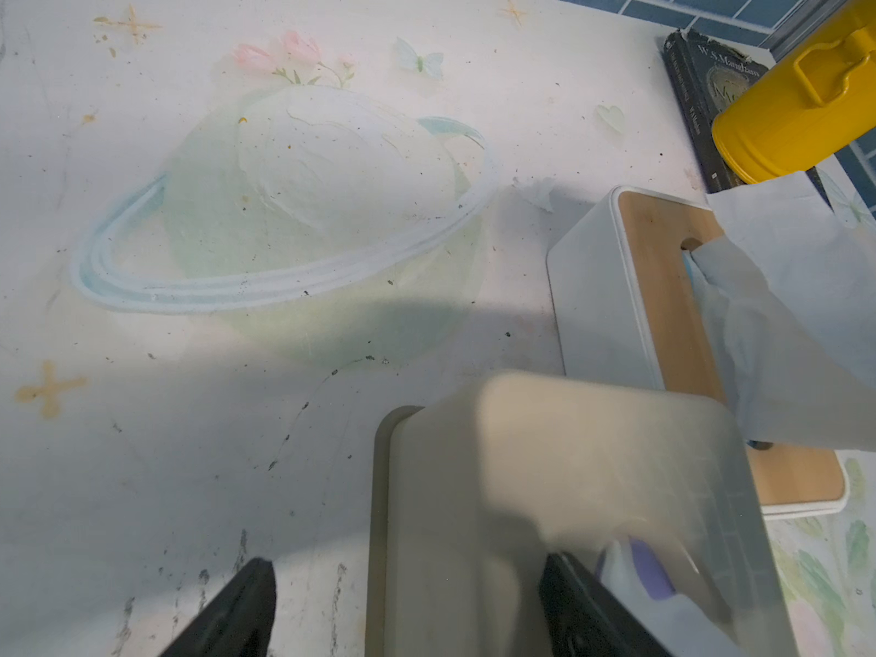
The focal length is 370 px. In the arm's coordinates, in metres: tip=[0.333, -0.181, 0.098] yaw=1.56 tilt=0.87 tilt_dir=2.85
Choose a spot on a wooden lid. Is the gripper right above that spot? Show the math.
Wooden lid: pixel (652, 296)
Spot straight below the gripper: (350, 533)
Gap right in the picture ≈ 0.143 m
Gap up in the picture ≈ 0.108 m
Picture right, in the arm's axes = (cos(yaw), sin(yaw)) = (cos(1.56), sin(1.56)) = (0.011, 1.000)
Picture up, in the arm's axes = (-sin(yaw), cos(yaw)) = (-1.000, 0.011)
Move = gap right · picture right + gap up · picture up = 0.143 · (0.011, 1.000) + 0.108 · (-1.000, 0.011) = (-0.106, 0.144) m
Target = tip + move = (0.333, -0.181) + (-0.106, 0.144) = (0.227, -0.037) m
Distance to move = √((-0.106)² + 0.144²) = 0.179 m
Lined up (within 0.02 m)? 0.179 ≥ 0.02, so no
